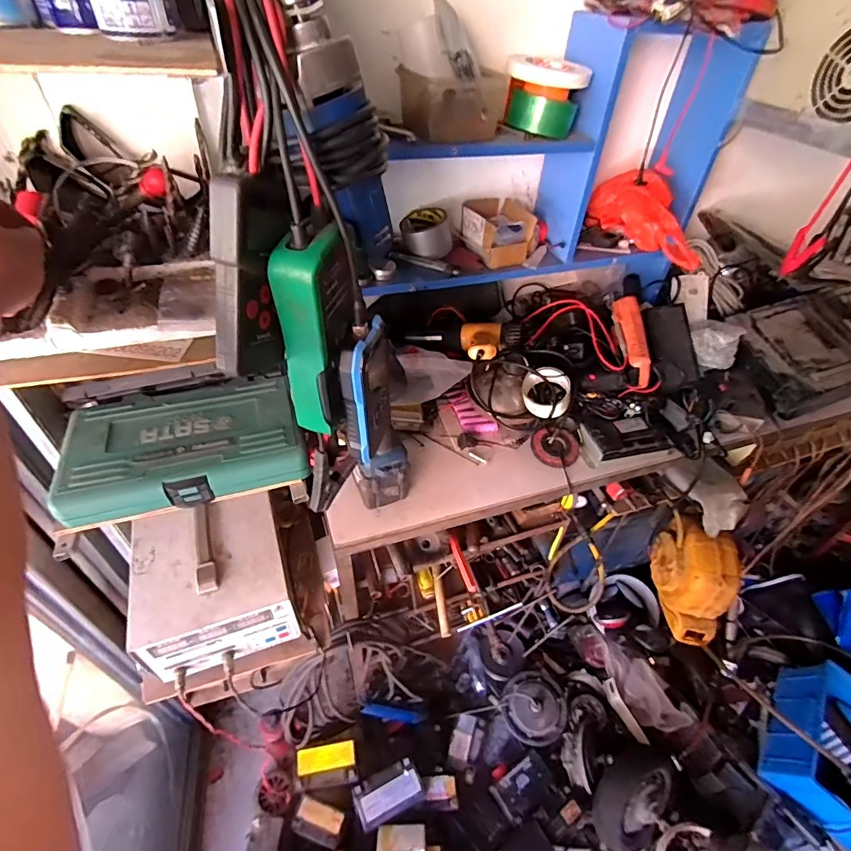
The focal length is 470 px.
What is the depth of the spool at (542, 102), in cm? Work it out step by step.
Edges: (508, 73), (592, 73)
Physical size ≈ 14.0 cm
Size in the image = 592 - 508 = 84 px
Distance from the camera = focal length · physical size / size in the image = 470 · 14.0 / 84 = 78.3 cm
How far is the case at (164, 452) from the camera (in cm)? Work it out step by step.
Edges: (49, 490), (304, 436)
Physical size ≈ 34.0 cm
Size in the image = √((304 - 49)² + (490 - 436)²) = 261 px
Distance from the camera = focal length · physical size / size in the image = 470 · 34.0 / 261 = 61.2 cm
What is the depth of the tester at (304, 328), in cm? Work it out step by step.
Edges: (287, 235), (325, 434)
Physical size ≈ 17.8 cm
Size in the image = √((325 - 287)² + (434 - 235)²) = 203 px
Distance from the camera = focal length · physical size / size in the image = 470 · 17.8 / 203 = 41.2 cm
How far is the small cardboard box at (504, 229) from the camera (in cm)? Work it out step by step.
Edges: (460, 232), (538, 232)
Physical size ≈ 15.4 cm
Size in the image = 538 - 460 = 78 px
Distance from the camera = focal length · physical size / size in the image = 470 · 15.4 / 78 = 92.8 cm
